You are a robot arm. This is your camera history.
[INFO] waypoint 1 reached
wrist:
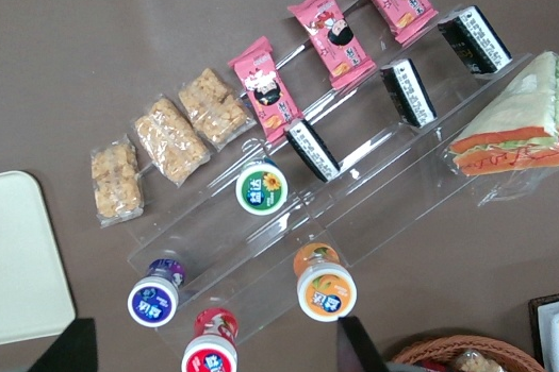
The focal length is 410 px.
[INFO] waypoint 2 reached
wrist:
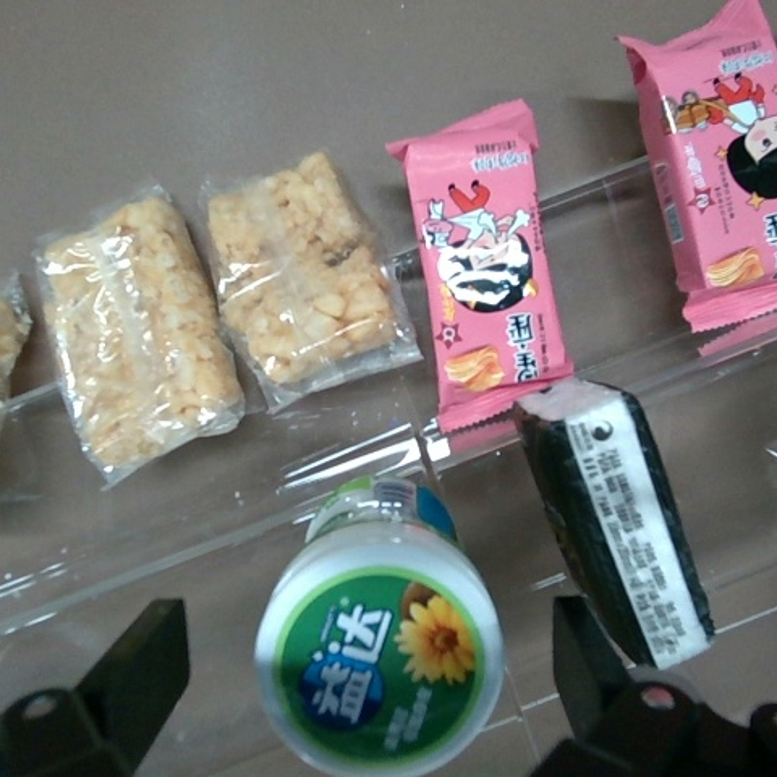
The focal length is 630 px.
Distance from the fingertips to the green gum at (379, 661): 23 mm.
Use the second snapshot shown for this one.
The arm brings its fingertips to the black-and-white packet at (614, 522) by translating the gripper 62 mm right, 17 mm up and 11 mm forward.
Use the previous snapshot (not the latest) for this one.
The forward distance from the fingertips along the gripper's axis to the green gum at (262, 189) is 283 mm.
